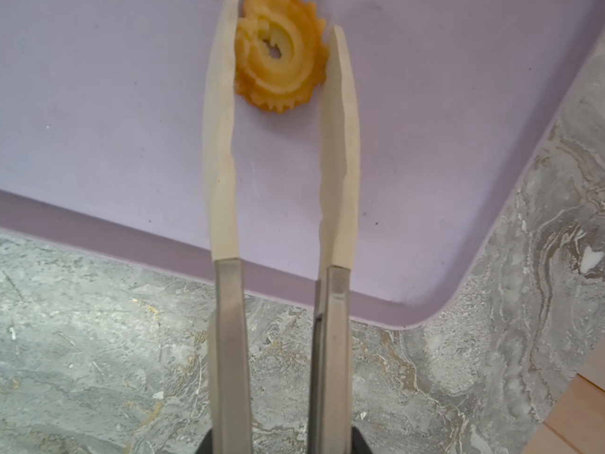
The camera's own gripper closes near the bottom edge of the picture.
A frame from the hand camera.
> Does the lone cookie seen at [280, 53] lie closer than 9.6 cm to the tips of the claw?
no
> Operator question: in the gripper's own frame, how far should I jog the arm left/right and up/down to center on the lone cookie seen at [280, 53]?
left: 0.7 cm and up: 10.2 cm
